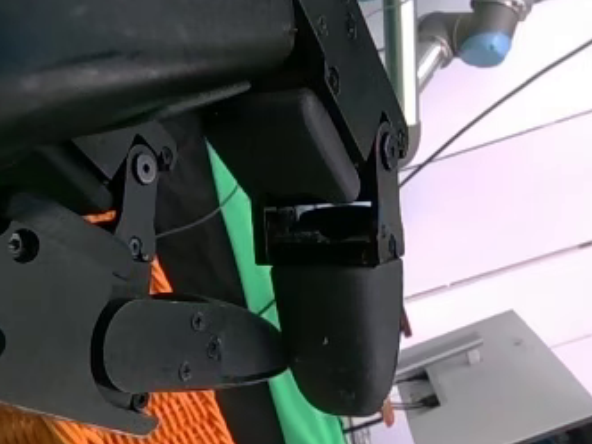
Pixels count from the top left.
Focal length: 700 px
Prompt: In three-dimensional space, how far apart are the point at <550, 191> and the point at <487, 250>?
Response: 10.0 in

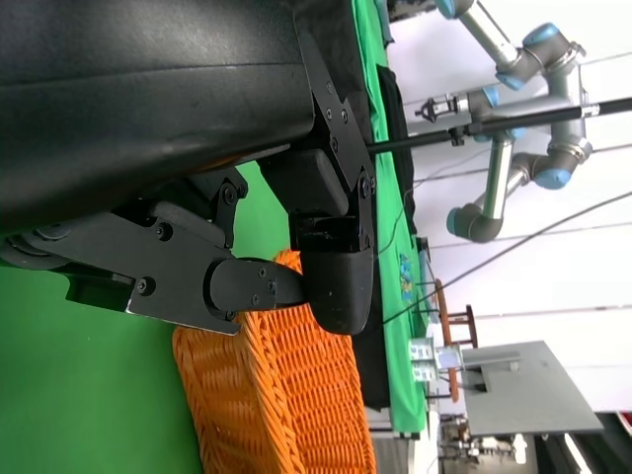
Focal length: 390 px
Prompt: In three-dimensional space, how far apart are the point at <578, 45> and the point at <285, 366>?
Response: 61.9 in

